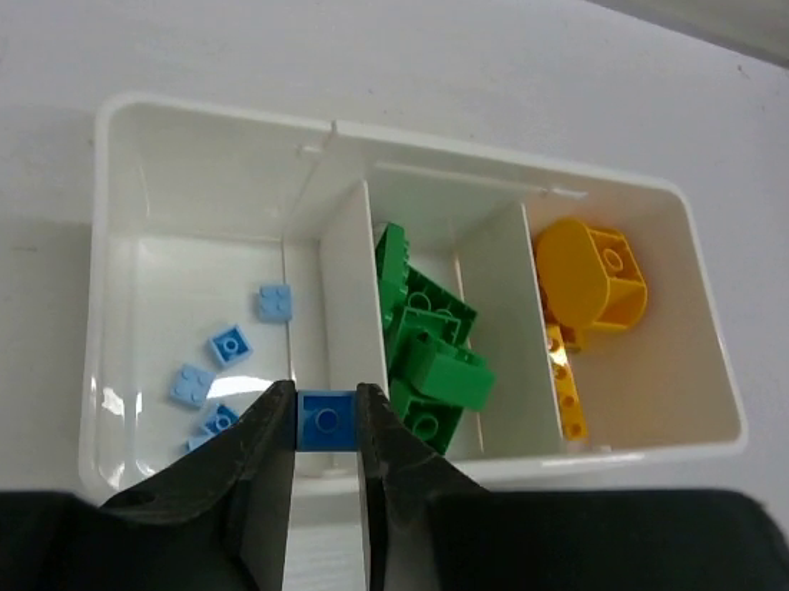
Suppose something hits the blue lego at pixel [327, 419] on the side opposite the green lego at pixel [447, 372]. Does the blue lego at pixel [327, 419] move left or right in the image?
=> right
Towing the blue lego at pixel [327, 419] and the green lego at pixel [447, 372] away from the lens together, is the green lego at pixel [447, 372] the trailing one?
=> no
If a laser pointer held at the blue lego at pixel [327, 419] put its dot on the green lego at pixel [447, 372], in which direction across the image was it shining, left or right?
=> right
